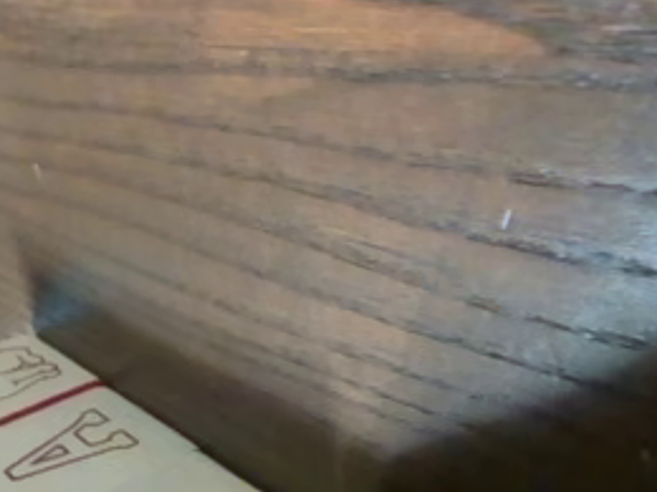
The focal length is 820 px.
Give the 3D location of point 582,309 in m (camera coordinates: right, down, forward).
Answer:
(0.020, 0.005, 0.064)

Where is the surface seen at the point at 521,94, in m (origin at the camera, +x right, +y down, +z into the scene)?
(0.015, -0.012, 0.063)

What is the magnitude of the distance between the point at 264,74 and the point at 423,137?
2.2 centimetres

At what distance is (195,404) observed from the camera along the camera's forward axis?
0.12 meters

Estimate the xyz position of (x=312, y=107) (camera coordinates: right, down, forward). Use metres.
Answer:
(-0.002, -0.014, 0.081)

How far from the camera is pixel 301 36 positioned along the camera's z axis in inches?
3.13

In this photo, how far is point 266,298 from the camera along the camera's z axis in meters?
0.10

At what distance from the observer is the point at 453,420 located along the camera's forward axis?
78 millimetres

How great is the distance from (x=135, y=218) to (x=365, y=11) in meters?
0.06

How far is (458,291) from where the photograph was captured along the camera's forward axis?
0.07 m

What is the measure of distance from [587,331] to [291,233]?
36mm

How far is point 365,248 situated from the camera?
81 mm

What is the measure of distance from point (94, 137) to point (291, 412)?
0.05m

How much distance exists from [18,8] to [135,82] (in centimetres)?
3.3

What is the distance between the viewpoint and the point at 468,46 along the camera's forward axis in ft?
0.21

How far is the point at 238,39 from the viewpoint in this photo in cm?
8.7

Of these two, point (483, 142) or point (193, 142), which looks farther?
point (193, 142)

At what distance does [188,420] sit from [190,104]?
0.05 meters

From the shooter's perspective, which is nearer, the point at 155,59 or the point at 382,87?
the point at 382,87

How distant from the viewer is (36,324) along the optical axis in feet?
0.52

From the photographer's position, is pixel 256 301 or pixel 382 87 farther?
pixel 256 301
